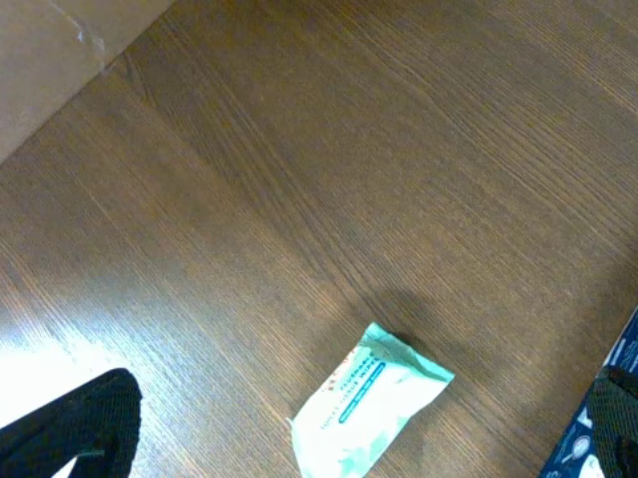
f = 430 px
The forward distance from the fingertips along the gripper's axis to the wipes pack seen at (384, 383) is 5.7 in.
The lateral offset of the wipes pack seen at (384, 383) from the gripper fingertips is 0.1 in right.
